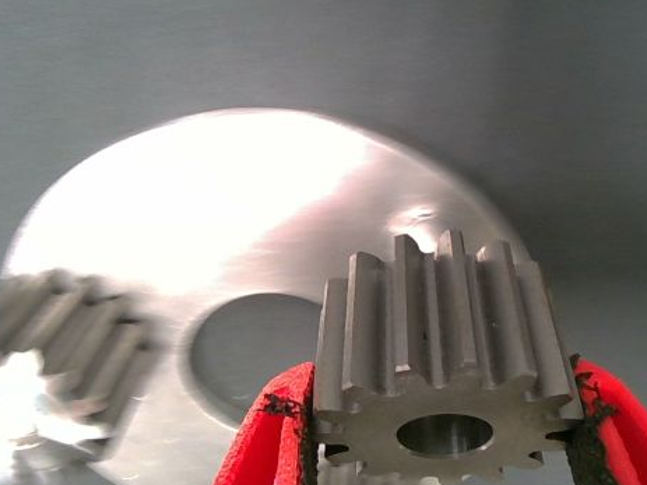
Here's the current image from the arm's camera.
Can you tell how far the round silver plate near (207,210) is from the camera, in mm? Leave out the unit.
122
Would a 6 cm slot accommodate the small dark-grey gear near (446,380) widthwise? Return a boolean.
true
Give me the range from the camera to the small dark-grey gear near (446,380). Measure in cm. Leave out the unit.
7.5
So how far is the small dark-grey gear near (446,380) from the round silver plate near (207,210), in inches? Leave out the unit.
2.9
